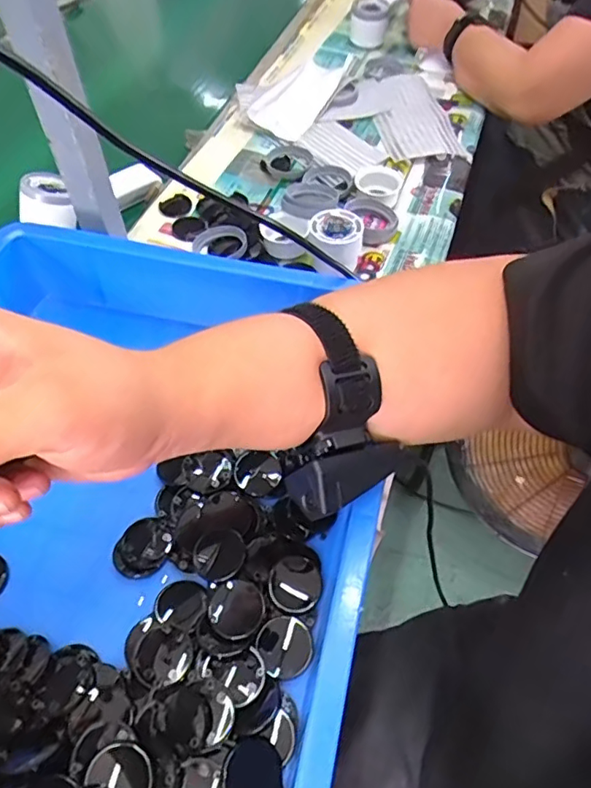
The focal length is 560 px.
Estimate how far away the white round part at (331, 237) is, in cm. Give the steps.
Endpoints: (332, 209), (332, 273)
Physical span ≈ 6.7 cm
Span in pixels = 273 - 209 = 64 px
Depth = focal length * physical span / span in pixels = 560 * 6.7 / 64 = 58.6 cm
